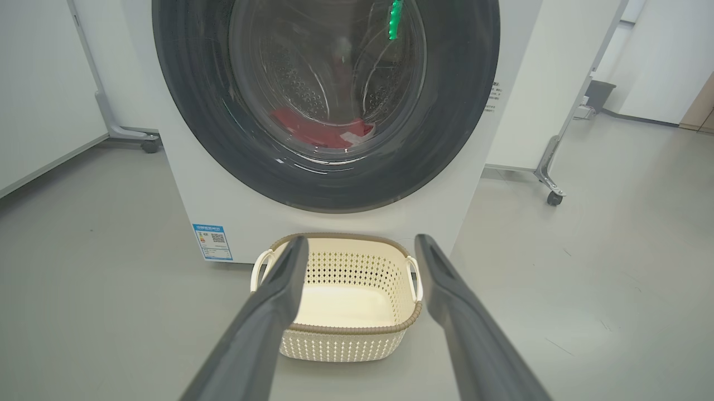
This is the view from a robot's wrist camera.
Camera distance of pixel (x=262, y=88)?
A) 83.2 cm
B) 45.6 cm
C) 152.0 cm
B
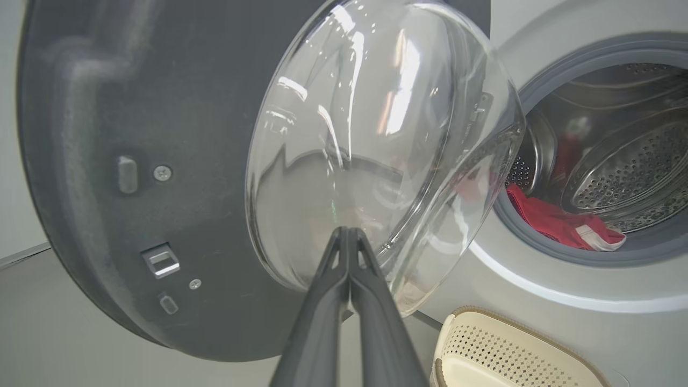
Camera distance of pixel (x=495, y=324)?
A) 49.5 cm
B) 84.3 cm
A
